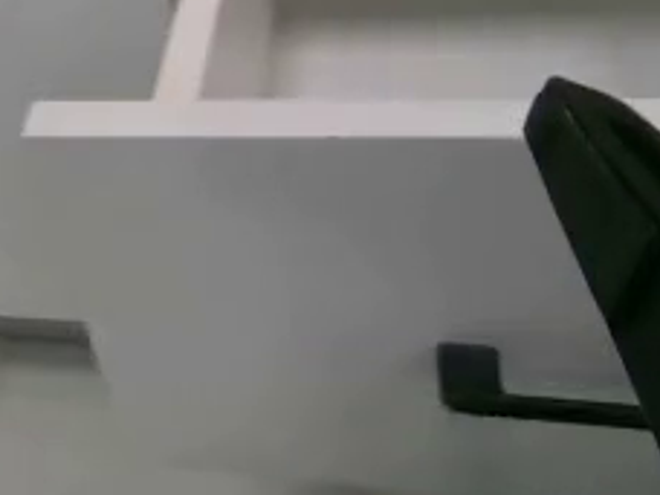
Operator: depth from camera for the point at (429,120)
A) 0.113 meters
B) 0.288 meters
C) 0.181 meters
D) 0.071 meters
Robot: B) 0.288 meters
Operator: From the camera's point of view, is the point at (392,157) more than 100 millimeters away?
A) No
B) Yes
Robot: B) Yes
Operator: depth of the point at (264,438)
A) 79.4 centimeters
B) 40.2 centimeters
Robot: B) 40.2 centimeters
